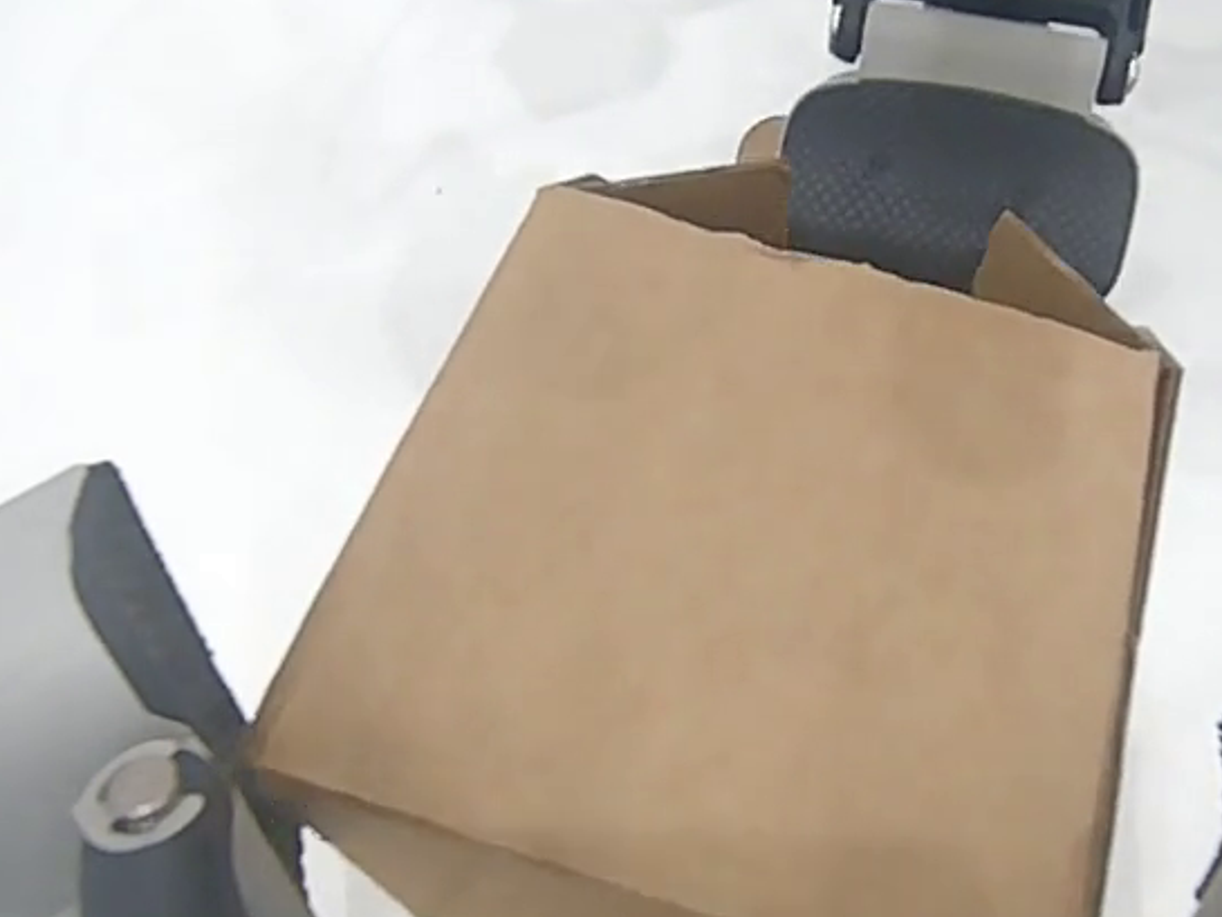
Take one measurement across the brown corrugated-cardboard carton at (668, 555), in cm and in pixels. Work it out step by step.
Physical size ≈ 7.8 cm
Opposite edges: (390, 466), (1124, 702)
Size in pixels = √((1124 - 390)² + (702 - 466)²) = 771 px
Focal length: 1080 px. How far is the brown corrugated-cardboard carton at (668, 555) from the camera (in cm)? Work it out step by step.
Distance = focal length × physical size / size in pixels = 1080 × 7.8 / 771 = 10.9 cm
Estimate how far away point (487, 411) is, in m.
0.116
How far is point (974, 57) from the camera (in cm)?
17.1
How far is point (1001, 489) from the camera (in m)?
0.115
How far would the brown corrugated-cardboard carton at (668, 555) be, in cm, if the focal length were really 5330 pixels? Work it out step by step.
Distance = focal length × physical size / size in pixels = 5330 × 7.8 / 771 = 53.9 cm
